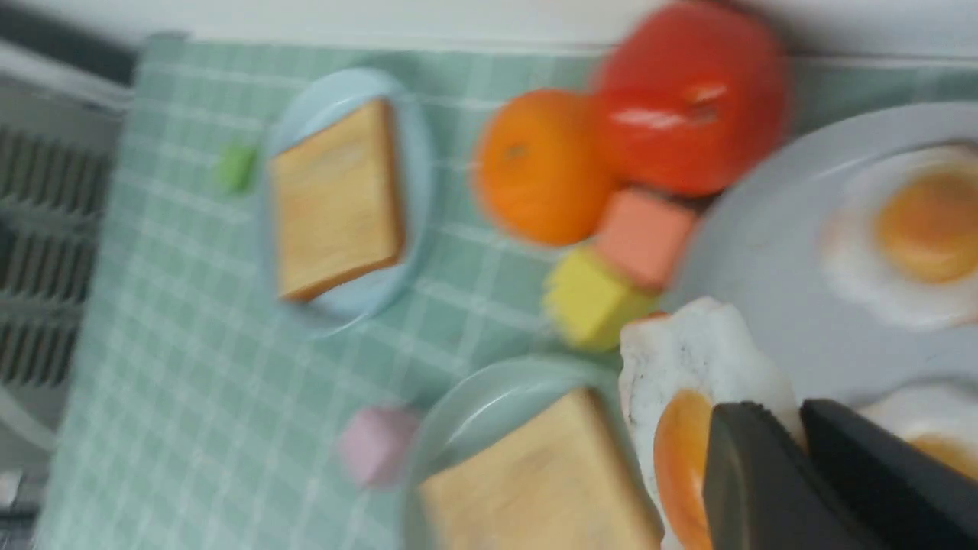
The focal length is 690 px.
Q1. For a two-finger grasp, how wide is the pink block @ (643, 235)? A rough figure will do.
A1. 39 millimeters

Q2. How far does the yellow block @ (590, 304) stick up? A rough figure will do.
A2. 36 millimeters

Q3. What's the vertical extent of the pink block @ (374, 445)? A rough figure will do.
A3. 38 millimeters

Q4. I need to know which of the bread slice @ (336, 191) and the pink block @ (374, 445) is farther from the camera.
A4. the bread slice

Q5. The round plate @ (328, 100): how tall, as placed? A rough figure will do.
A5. 15 millimeters

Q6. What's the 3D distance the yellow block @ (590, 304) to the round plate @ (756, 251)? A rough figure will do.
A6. 76 millimeters

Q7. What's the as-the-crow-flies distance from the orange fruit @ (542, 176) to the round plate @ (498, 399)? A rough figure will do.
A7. 130 millimeters

